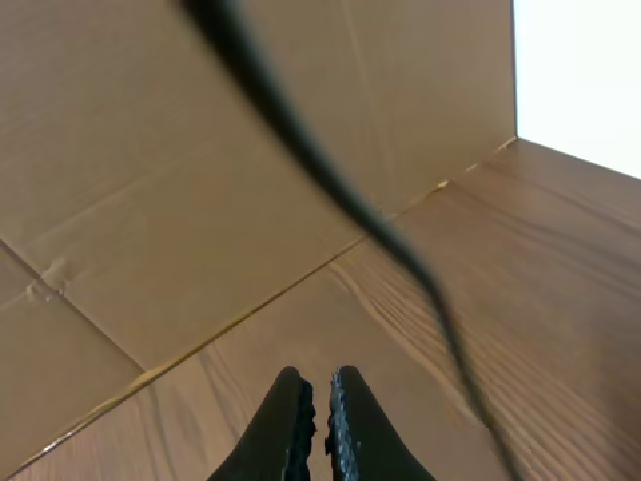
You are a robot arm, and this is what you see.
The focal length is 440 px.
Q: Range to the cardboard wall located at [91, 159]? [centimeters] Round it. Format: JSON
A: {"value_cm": 39}
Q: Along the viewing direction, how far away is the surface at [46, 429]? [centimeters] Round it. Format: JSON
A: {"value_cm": 49}
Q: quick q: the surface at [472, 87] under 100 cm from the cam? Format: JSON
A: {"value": true}
